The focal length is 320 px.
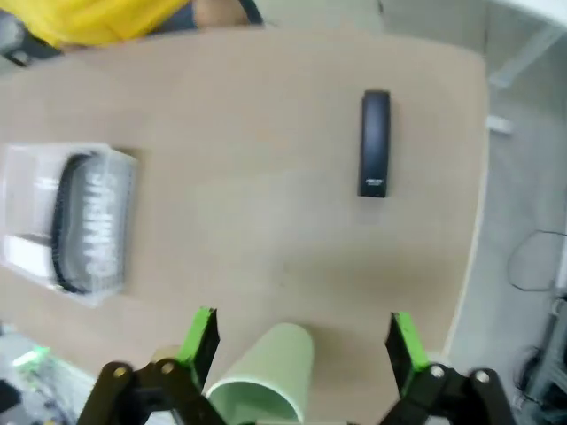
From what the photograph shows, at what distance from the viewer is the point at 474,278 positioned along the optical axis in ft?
3.694

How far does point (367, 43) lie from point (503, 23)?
1330 millimetres

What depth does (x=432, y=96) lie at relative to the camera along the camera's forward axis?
342 millimetres

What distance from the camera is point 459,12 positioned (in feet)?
3.531

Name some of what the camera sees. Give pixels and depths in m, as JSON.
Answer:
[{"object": "stapler", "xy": [374, 144], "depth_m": 0.314}]

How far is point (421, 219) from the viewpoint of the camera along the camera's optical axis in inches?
13.78

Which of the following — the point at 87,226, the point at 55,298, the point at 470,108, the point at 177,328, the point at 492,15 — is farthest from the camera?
the point at 492,15

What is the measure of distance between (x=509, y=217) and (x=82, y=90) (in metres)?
1.442

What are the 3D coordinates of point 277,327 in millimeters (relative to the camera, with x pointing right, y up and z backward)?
(-8, -133, -380)

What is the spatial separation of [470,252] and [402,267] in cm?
8.8

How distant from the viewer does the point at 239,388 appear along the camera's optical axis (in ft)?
0.964

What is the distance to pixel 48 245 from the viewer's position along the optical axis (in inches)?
13.42

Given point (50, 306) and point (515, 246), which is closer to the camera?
point (50, 306)

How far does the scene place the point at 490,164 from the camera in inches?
42.97

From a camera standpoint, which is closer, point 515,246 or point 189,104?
point 189,104

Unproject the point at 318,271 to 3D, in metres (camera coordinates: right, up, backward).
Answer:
(0.041, -0.062, -0.377)

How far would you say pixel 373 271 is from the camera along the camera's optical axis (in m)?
0.363

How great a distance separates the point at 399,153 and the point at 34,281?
2.212ft
